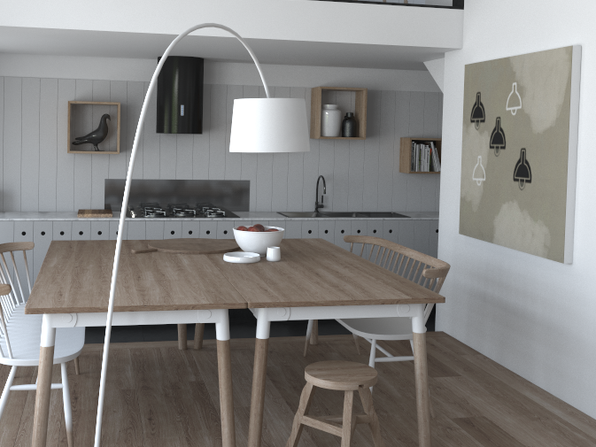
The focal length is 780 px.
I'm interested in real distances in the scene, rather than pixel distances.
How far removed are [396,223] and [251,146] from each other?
3.29m

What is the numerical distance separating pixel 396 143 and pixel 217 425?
14.2ft

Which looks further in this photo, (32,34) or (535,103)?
(32,34)

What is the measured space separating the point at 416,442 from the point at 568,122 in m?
1.93

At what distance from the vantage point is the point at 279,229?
4.83 meters

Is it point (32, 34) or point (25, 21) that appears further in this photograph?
point (32, 34)

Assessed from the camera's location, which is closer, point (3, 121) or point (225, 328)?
point (225, 328)

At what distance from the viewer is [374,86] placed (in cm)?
761

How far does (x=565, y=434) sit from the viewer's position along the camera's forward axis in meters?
4.10

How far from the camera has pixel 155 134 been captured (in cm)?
712

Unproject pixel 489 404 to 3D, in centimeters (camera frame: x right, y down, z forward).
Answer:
(107, 101, 452)

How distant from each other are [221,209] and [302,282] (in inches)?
139

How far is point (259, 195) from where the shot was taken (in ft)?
24.4

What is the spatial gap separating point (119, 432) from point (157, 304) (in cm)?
92

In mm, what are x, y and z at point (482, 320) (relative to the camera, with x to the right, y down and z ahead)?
(1277, 670, 5534)

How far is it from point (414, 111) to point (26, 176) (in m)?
3.74

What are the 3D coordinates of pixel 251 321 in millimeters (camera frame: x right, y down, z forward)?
(-406, 847, 6842)

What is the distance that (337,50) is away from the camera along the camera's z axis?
19.7 feet

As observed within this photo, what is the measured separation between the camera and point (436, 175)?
7873 mm

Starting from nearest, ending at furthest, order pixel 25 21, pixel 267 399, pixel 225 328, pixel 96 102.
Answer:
pixel 225 328 < pixel 267 399 < pixel 25 21 < pixel 96 102

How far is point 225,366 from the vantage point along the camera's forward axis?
3.51m

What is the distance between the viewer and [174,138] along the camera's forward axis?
7172 mm

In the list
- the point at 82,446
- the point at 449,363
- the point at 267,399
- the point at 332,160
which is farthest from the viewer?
the point at 332,160
